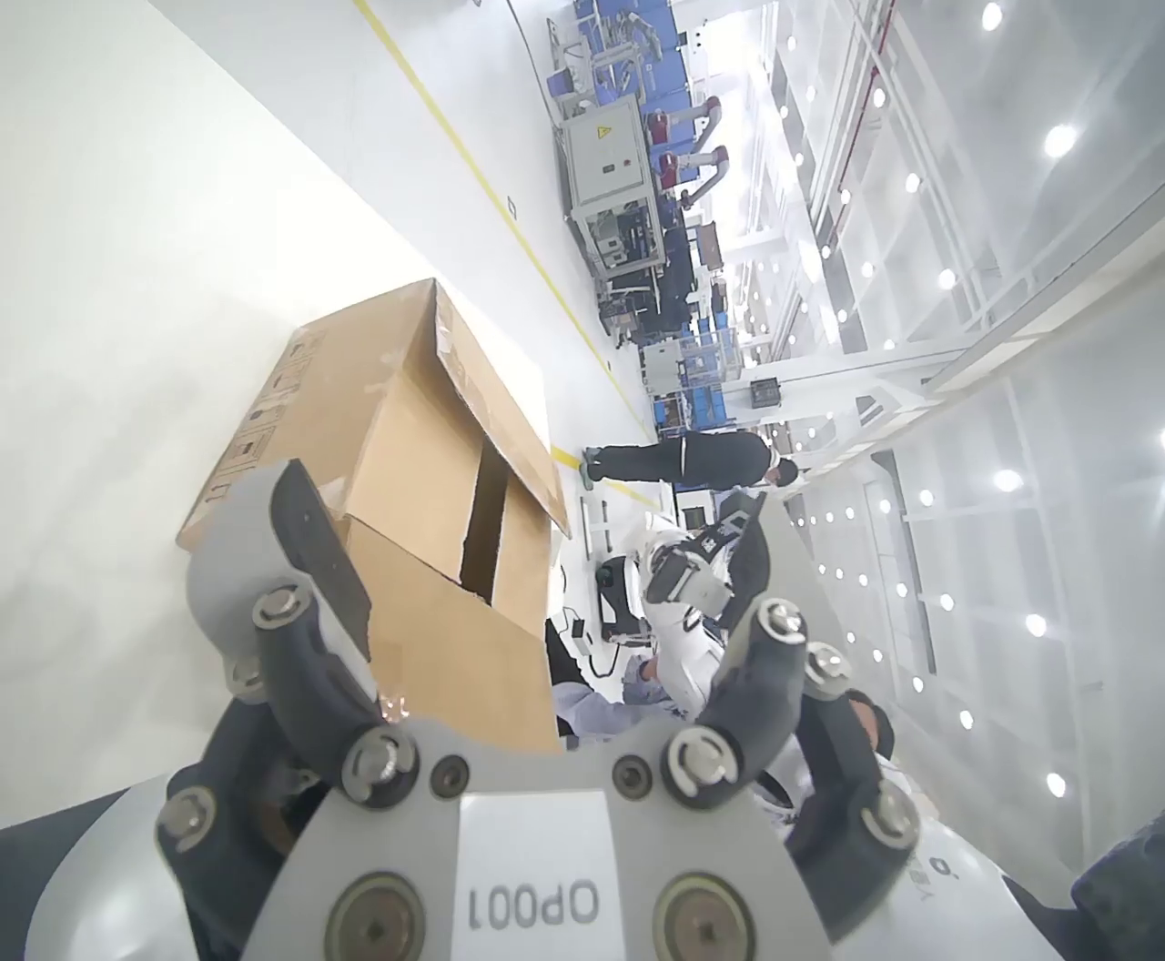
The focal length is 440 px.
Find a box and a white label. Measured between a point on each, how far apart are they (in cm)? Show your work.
Box: pixel (434, 479), depth ≈ 32.8 cm
White label: pixel (535, 889), depth ≈ 4.8 cm
Gap in the image plane ≈ 9.8 cm
Depth gap = 32.8 - 4.8 = 28.0 cm
Total distance = sqrt(gap in the image plane^2 + depth gap^2) = sqrt(9.8^2 + 28.0^2) = 29.7 cm
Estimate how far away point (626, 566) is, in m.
3.516
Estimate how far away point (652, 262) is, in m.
5.002
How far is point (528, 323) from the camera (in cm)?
295.9
